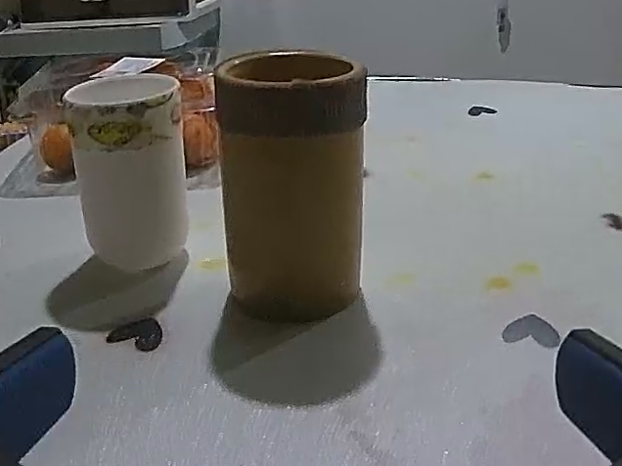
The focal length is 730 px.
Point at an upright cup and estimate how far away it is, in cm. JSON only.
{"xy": [289, 186], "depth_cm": 33.5}
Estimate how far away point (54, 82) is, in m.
0.55
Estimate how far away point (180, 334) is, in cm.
35.1
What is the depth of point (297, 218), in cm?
34.1
